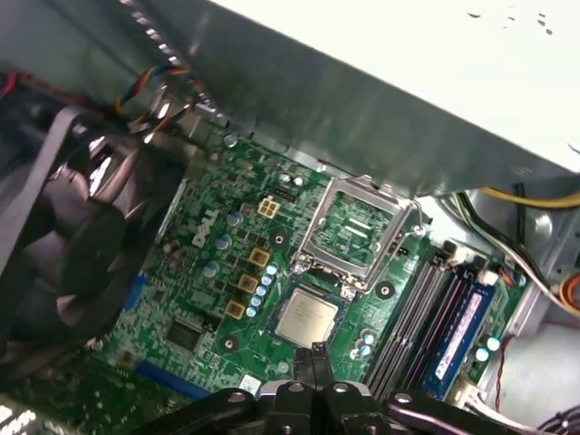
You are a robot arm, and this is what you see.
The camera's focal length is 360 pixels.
### If the photo were rotated 180 degrees, which side would the black fan end up on, right or left?
right

### Is the claim 'the black fan is nearer the camera than the pale square' true?
yes

### Suppose the image were accidentally flipped top-to-bottom. On which side of centre would the black fan then be, right or left?
left

### In a depth map coloured red for near and blue for far, would the pale square be redder than the black fan?
no

